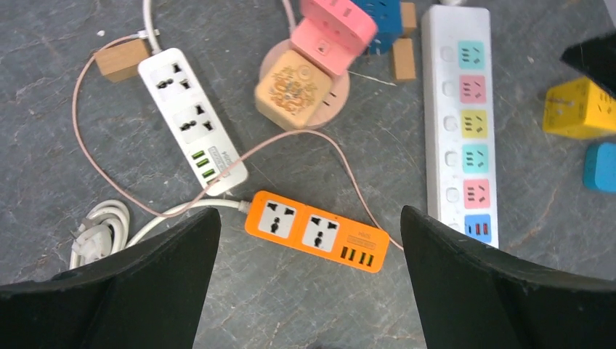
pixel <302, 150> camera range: 37.3 cm.
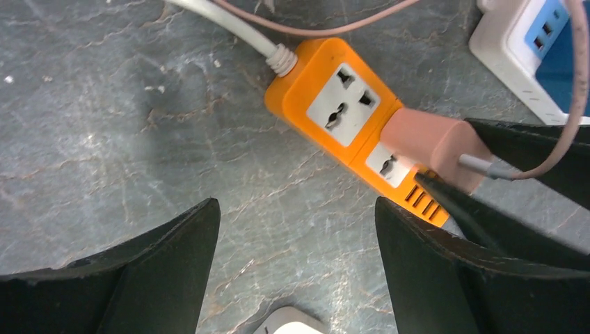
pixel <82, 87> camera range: 14.1 cm.
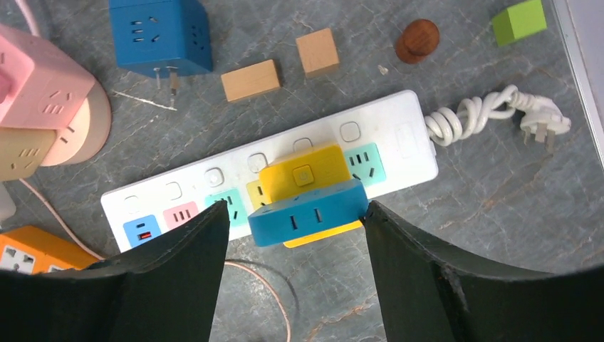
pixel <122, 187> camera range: 28.6 cm.
